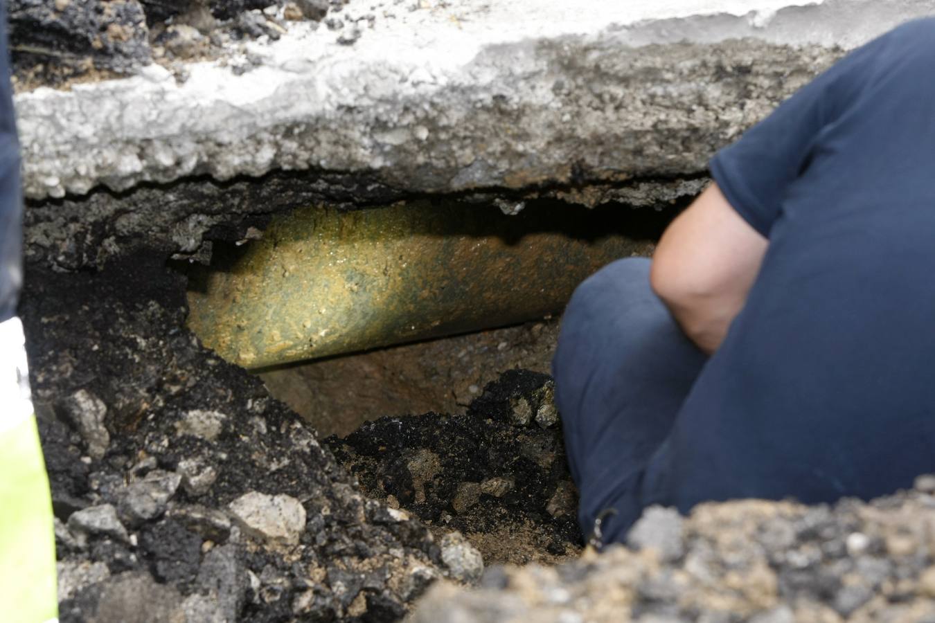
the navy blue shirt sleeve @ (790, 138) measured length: 0.27 meters
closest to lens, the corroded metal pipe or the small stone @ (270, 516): The small stone
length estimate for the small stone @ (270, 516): 0.11 meters
